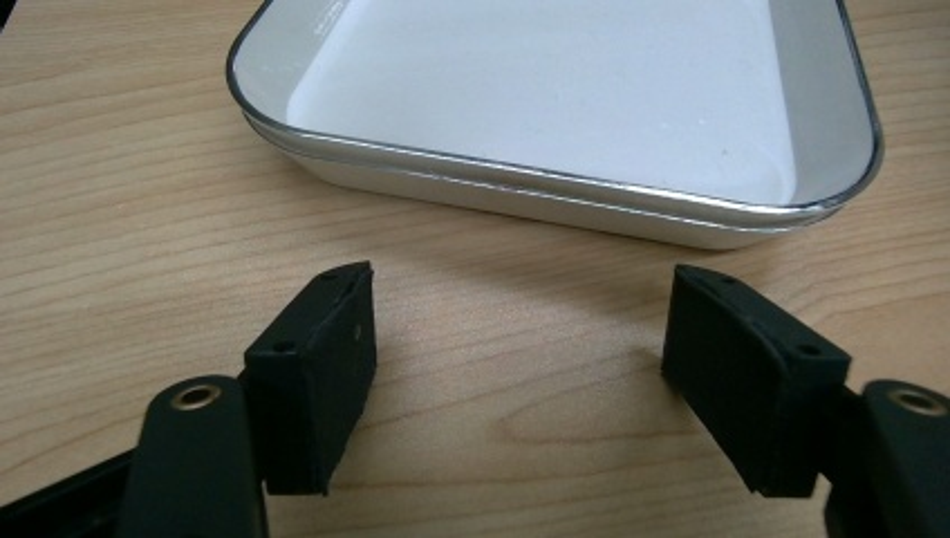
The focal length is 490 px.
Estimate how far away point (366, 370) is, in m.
0.090
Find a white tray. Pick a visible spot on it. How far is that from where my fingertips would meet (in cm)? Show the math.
Where the fingertips would meet: at (516, 301), depth ≈ 11.4 cm
White tray: at (559, 101), depth ≈ 14.8 cm
Forward = object depth - fingertip depth = 14.8 - 11.4 = 3.4 cm
Right of the fingertips ≈ 1.6 cm
Down from the fingertips ≈ -5.9 cm
Straight-line distance = √(forward² + right² + down²) = √(3.4² + 1.6² + (-5.9)²) = 7.0 cm
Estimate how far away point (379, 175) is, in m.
0.117
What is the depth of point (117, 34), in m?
0.169
